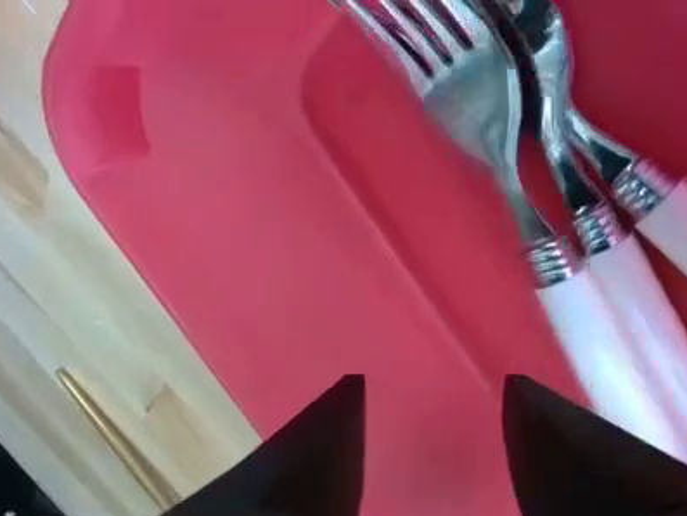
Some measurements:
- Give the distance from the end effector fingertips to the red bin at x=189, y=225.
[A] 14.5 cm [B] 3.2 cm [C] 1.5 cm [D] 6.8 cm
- D
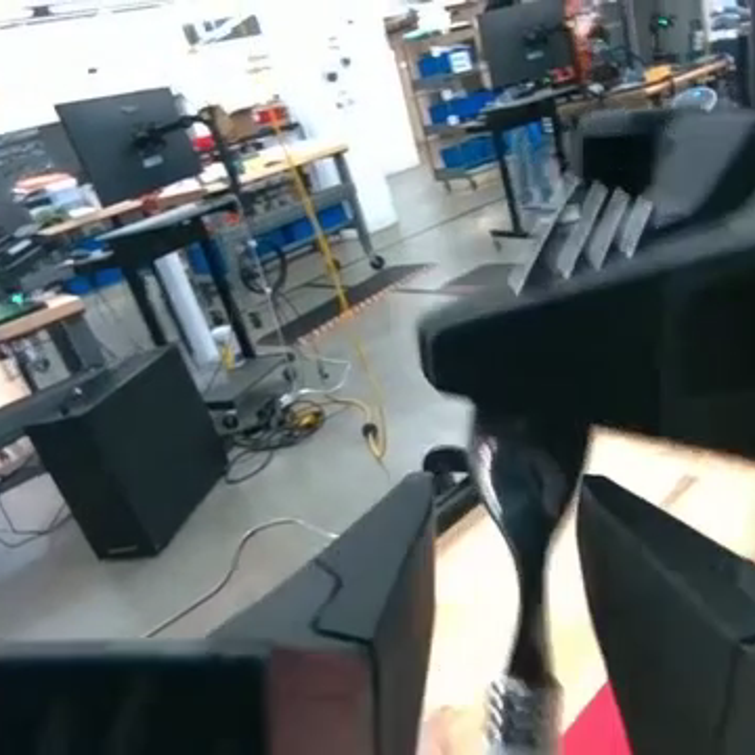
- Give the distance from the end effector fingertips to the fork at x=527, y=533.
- 0.6 cm
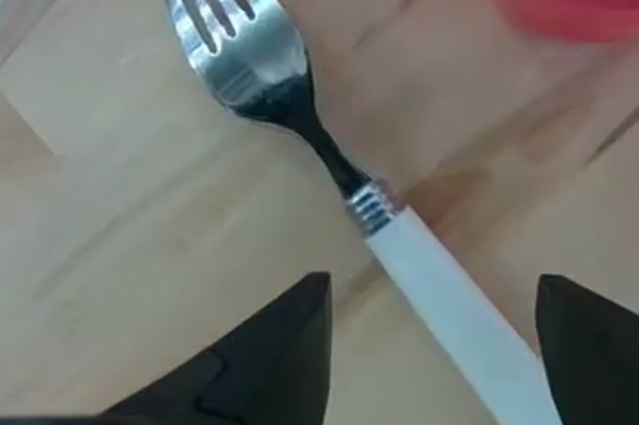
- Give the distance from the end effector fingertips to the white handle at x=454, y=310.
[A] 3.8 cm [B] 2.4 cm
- B
